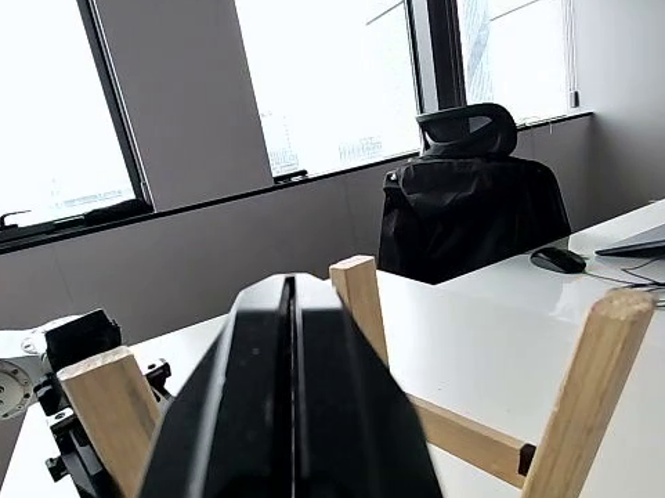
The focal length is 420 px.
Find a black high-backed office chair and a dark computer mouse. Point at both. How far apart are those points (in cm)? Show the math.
Black high-backed office chair: pixel (467, 204), depth ~ 98.5 cm
Dark computer mouse: pixel (559, 260), depth ~ 81.3 cm
Offset in the image plane ~ 17.2 cm
Depth offset = 98.5 - 81.3 = 17.2 cm
Distance = sqrt(offset in the image plane**2 + depth offset**2) = sqrt(17.2**2 + 17.2**2) = 24.3 cm
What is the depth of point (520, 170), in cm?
94.2
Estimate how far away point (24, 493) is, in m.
0.50
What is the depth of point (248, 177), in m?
1.54
